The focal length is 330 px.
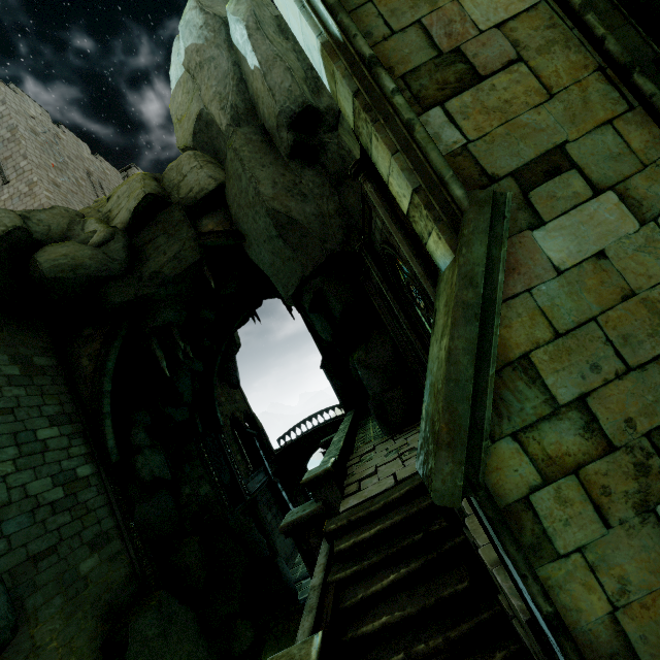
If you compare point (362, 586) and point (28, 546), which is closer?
point (362, 586)

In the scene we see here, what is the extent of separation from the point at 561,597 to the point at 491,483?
31.3 inches

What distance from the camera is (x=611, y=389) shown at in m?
2.29

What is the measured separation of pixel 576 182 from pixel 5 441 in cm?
1579

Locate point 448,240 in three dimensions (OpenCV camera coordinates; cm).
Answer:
(96, -72, 268)

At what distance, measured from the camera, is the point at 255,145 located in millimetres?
12680

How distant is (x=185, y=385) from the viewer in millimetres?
17828

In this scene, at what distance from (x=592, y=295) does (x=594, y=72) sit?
182 centimetres

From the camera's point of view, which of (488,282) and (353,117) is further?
(353,117)

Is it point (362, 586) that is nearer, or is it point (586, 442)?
point (586, 442)

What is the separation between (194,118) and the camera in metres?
15.4

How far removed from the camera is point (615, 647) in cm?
208

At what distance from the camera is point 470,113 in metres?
2.69

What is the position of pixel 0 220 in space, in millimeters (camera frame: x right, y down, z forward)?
(-11864, -3955, 11883)

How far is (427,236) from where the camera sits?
9.81 ft

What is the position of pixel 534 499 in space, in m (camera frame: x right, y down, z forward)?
(1.39, 1.15, 2.24)

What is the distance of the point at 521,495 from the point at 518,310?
129 cm

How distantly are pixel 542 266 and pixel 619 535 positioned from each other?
1.87m

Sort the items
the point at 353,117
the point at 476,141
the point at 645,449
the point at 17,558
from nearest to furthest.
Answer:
the point at 645,449
the point at 476,141
the point at 353,117
the point at 17,558

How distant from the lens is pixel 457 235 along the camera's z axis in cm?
263

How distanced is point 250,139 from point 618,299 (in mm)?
13594

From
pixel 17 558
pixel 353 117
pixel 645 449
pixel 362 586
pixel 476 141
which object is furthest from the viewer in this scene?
pixel 17 558

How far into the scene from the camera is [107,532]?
1252cm
